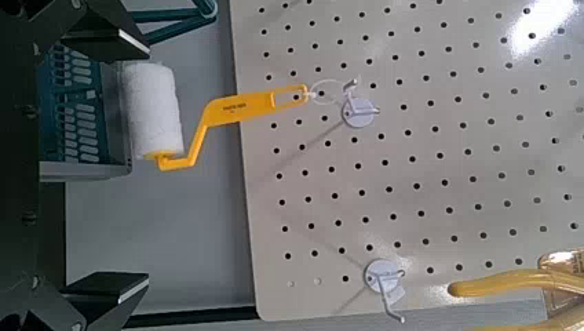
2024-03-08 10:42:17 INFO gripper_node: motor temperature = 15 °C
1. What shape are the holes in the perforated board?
The holes in the board are round.
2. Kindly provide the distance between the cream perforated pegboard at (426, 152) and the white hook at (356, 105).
9.0 centimeters.
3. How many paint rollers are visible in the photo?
There is one paint roller.
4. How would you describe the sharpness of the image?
Somewhat soft and grainy.
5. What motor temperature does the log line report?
15 °C
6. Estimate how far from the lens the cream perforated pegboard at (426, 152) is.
31.8 centimeters.
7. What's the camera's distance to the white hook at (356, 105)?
32.9 centimeters.
